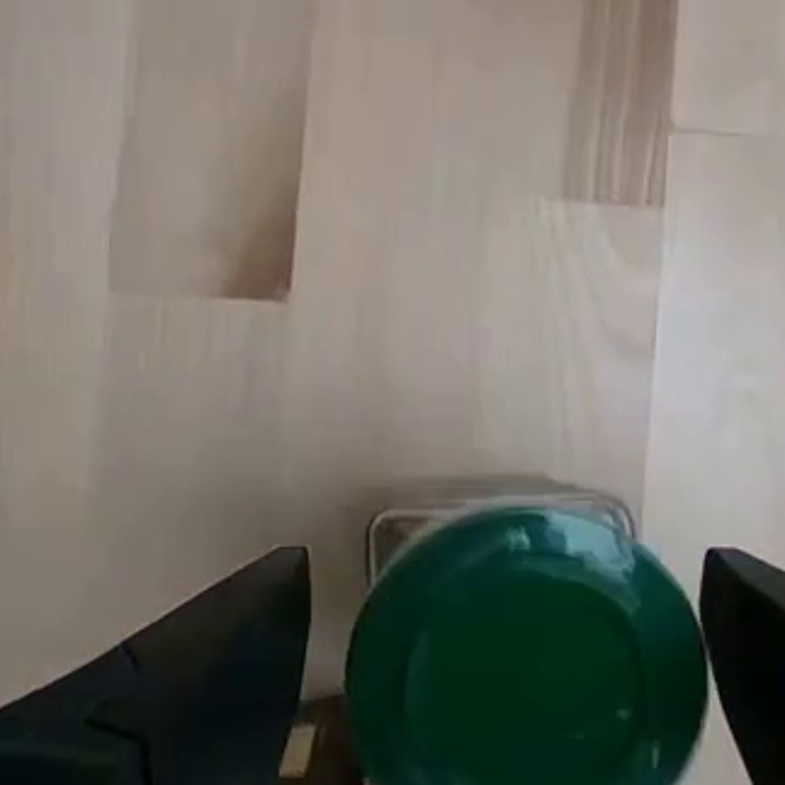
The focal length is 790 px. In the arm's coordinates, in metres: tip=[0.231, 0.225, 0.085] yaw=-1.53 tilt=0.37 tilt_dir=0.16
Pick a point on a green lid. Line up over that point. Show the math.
Green lid: at (528, 671)
Going straight down, the gripper lands at: (505, 574)
Error right in the image: about 0.002 m
Error up in the image: about -0.010 m
Image right, in the arm's axes = (cos(yaw), sin(yaw)) = (cos(-1.53), sin(-1.53)) = (0.041, -0.999)
Image up, in the arm's axes = (-sin(yaw), cos(yaw)) = (0.999, 0.041)
Move = error right * image right + error up * image up = 0.002 * (0.041, -0.999) + (-0.010) * (0.999, 0.041) = (-0.010, -0.002) m
Goal = tip + move = (0.231, 0.225) + (-0.010, -0.002) = (0.221, 0.223) m
Length of the move = sqrt((-0.010)^2 + (-0.002)^2) = 0.010 m
Already lined up (within 0.02 m)? 0.010 < 0.02, so yes
